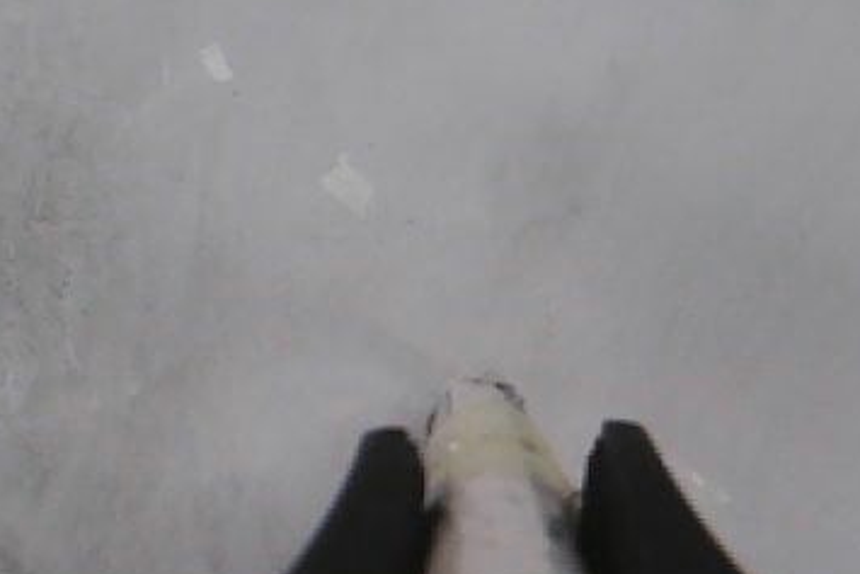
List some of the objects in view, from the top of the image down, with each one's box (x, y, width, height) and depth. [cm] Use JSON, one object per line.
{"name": "white paper piece", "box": [199, 44, 36, 38], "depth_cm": 23.9}
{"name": "white paper piece", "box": [320, 153, 55, 65], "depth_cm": 22.3}

